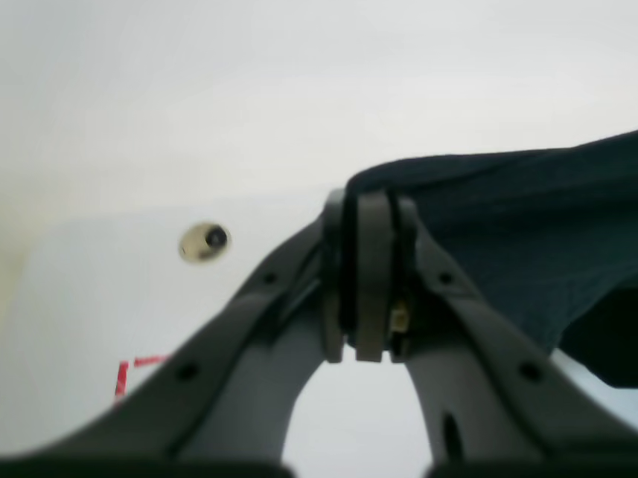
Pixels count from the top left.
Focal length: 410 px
Operator: Order the point at (x=384, y=286) and the point at (x=188, y=42) by distance to the camera: which is closest?
Robot: The point at (x=384, y=286)
Operator: How far is it from the point at (x=620, y=108) over to the point at (x=263, y=133)?
Robot: 50.7 cm
Operator: Tell me the distance from the viewpoint to the point at (x=620, y=108).
Robot: 53.3 cm
Operator: The point at (x=8, y=62) — depth?
Robot: 48.0 cm
Operator: What's the distance from my viewpoint to the point at (x=39, y=99)?
Robot: 51.0 cm
Operator: For this image, determine the depth of the point at (x=373, y=397).
Robot: 40.5 cm
Operator: Any idea how far the point at (x=384, y=286) is from the point at (x=8, y=62)?
Robot: 56.2 cm
